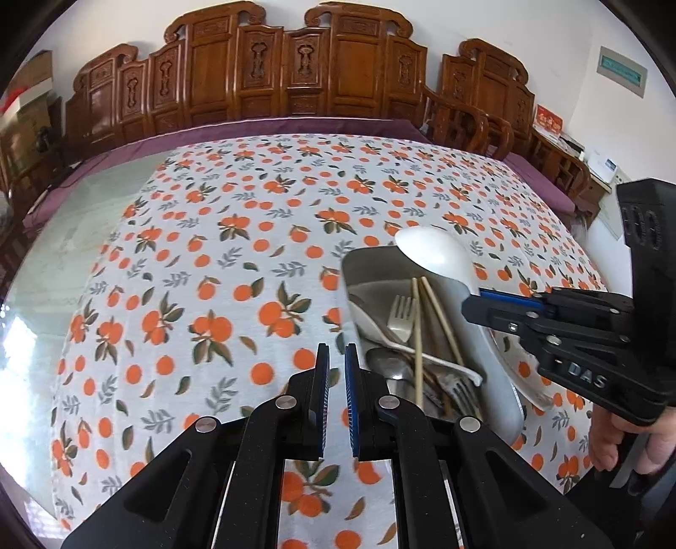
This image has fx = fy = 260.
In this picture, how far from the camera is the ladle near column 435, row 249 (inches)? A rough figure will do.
The camera sees the ladle near column 435, row 249 at a depth of 6 inches.
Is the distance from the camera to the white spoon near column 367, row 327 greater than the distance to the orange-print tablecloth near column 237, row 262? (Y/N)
N
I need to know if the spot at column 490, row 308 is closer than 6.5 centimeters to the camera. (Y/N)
N
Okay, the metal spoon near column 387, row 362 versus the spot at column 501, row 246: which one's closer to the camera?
Measured from the camera, the closer of the metal spoon near column 387, row 362 and the spot at column 501, row 246 is the metal spoon near column 387, row 362.
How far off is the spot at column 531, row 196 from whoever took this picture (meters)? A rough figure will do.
The range from the camera to the spot at column 531, row 196 is 0.54 meters.
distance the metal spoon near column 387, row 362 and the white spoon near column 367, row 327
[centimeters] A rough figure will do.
Measured in 3D, the distance from the metal spoon near column 387, row 362 to the white spoon near column 367, row 327 is 4 centimeters.
